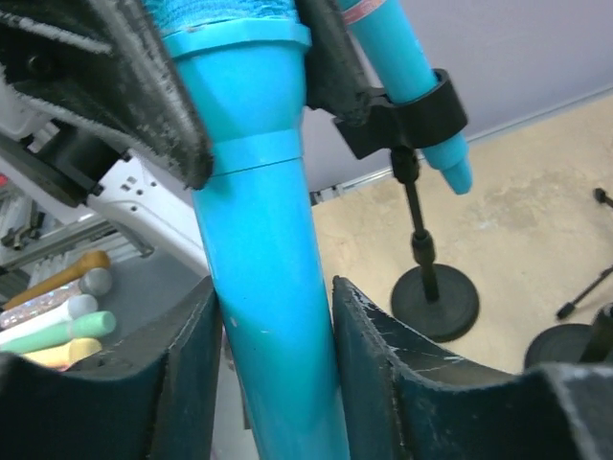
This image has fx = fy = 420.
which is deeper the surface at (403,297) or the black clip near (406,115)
The surface at (403,297).

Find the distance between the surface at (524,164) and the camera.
25.3 inches.

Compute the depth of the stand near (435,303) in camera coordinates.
21.2 inches.

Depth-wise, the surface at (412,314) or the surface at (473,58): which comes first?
The surface at (412,314).

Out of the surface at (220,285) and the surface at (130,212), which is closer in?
The surface at (220,285).

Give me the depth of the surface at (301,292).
4.6 inches.

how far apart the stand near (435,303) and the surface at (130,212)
15.0 inches.

